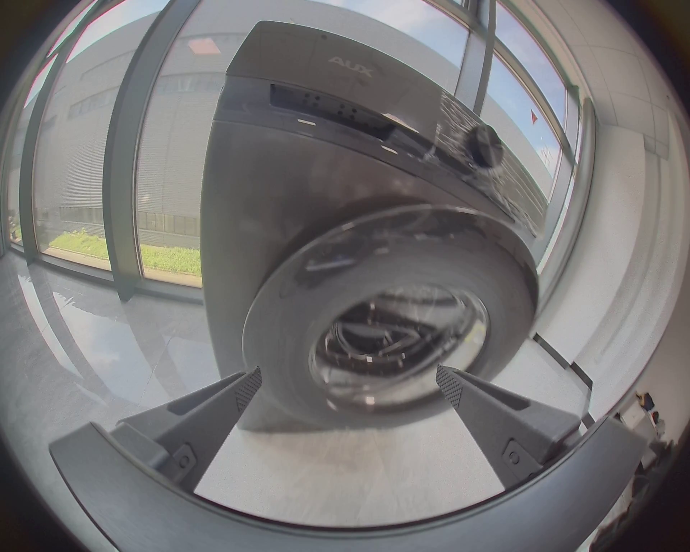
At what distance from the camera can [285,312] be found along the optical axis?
19.1cm

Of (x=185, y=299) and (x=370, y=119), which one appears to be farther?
(x=185, y=299)

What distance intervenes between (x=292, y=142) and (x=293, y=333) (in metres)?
0.198

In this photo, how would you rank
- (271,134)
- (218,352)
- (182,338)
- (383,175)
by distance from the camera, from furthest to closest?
(182,338) → (218,352) → (383,175) → (271,134)

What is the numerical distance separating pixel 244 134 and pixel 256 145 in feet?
0.049

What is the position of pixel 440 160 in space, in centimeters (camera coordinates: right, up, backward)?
(10.4, 12.5, -17.0)

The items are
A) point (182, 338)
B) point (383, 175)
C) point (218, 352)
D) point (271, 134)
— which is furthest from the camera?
point (182, 338)

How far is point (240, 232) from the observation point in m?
0.171

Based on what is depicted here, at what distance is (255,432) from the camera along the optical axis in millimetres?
416

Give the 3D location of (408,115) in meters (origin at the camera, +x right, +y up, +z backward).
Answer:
(0.062, 0.155, -0.141)

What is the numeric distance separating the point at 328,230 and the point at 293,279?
2.47 inches

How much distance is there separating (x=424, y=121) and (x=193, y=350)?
0.927 metres

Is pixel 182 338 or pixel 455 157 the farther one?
pixel 182 338

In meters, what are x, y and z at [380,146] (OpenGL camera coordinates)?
(0.034, 0.125, -0.157)

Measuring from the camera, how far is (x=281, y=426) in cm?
41.6

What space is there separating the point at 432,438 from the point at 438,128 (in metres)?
0.897

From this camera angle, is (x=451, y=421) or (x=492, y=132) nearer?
(x=492, y=132)

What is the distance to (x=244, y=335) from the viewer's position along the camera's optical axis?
194 millimetres

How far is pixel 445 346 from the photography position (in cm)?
38.9

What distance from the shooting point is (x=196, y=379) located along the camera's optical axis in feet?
1.617

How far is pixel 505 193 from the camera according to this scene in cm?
20.7

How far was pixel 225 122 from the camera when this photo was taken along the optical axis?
4.64 inches

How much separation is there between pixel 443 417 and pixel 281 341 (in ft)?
2.719
